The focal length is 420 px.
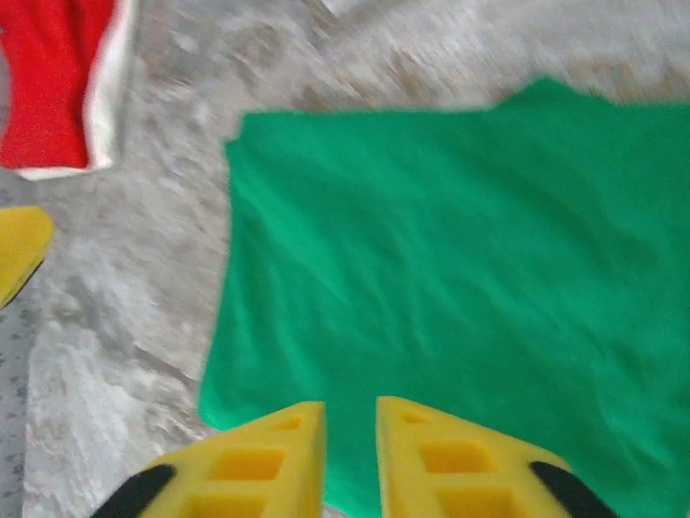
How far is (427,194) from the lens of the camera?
0.624ft

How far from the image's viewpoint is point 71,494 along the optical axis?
0.466 metres

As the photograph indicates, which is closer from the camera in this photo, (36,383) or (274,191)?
(274,191)

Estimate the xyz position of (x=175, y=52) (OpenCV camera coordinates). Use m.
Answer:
(-0.144, -0.175, 0.355)

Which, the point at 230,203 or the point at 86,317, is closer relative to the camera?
the point at 230,203

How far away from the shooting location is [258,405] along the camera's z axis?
24.1cm

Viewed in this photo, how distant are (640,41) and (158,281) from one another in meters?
0.358

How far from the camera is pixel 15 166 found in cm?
52.6

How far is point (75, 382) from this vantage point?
46.5cm

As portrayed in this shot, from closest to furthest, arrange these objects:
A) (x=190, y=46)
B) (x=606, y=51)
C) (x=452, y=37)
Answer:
(x=606, y=51) < (x=452, y=37) < (x=190, y=46)

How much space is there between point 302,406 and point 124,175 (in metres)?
0.391

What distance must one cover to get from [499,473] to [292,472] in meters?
0.031

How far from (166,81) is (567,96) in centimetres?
32.3

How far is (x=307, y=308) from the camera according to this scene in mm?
232

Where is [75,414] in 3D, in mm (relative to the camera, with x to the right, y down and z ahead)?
(-299, 173, 463)

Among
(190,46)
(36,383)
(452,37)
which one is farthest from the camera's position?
(36,383)

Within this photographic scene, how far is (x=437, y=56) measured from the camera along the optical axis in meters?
0.211

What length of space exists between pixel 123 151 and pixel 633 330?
1.405ft

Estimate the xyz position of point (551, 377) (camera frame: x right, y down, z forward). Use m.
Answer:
(0.077, 0.044, 0.155)

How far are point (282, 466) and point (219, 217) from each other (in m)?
0.270

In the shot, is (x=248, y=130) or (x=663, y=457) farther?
(x=248, y=130)

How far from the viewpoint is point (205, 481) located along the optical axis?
2.40 inches

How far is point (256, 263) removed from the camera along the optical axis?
26.5 centimetres
